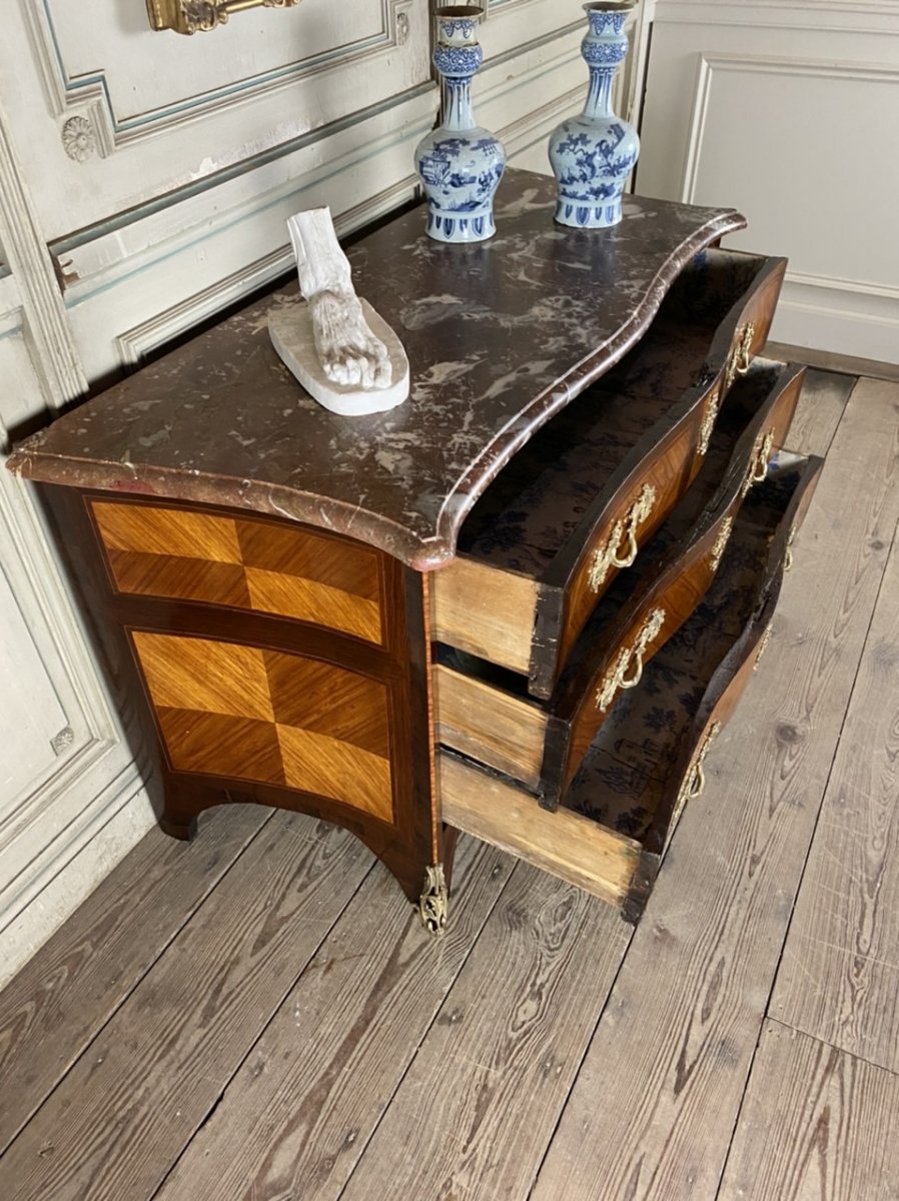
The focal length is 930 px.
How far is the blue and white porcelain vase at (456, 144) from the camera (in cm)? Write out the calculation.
Edges: (460, 5), (460, 244)
Real span ~ 29.7 cm
Span in the image = 244 - 5 = 239 px
Depth = focal length * real span / span in the image = 930 * 29.7 / 239 = 115.6 cm
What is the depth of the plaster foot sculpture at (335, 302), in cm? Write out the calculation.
Edges: (290, 217), (393, 409)
Real span ~ 22.1 cm
Span in the image = sqrt((393 - 290)**2 + (409 - 217)**2) = 218 px
Depth = focal length * real span / span in the image = 930 * 22.1 / 218 = 94.3 cm
